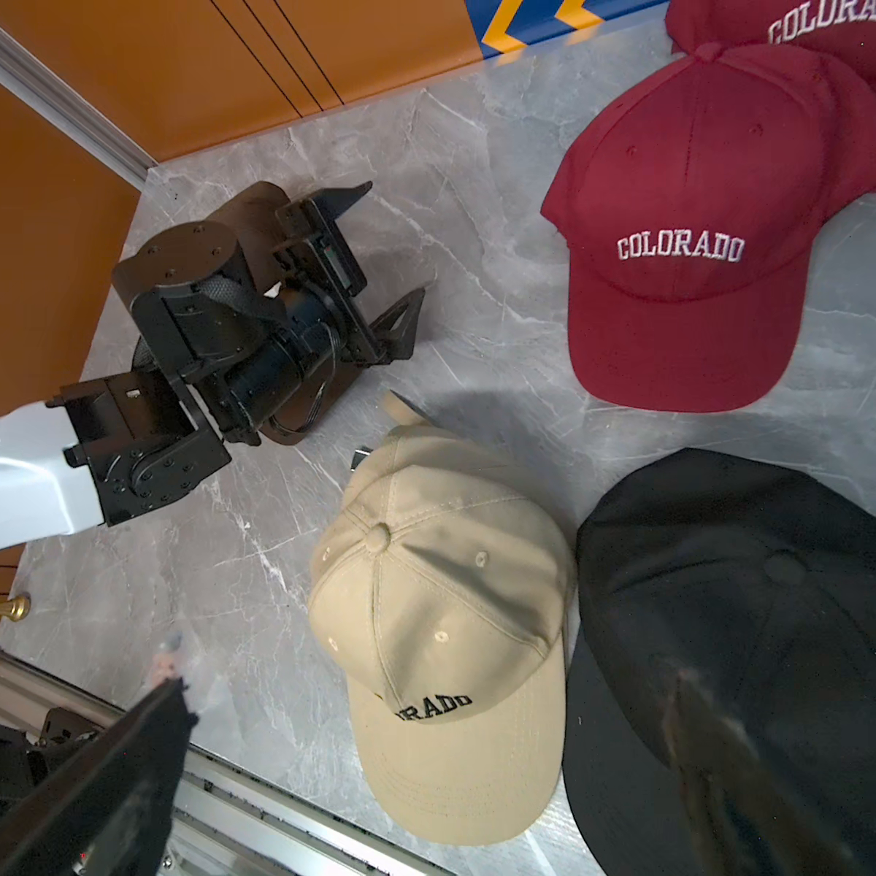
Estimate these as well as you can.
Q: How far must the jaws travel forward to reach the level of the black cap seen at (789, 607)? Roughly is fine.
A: about 10 centimetres
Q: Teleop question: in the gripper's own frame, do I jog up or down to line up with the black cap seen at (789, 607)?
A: down
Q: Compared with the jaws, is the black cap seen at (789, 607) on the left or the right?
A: right
